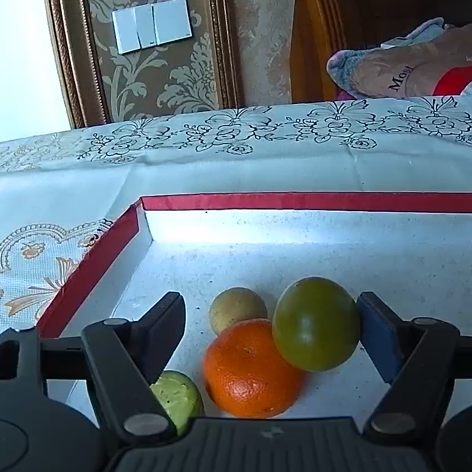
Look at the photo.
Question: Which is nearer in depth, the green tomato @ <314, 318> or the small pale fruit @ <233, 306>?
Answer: The green tomato.

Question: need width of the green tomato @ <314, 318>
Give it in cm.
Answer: ~2.9 cm.

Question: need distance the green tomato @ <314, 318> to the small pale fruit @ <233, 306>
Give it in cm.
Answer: ~7.5 cm.

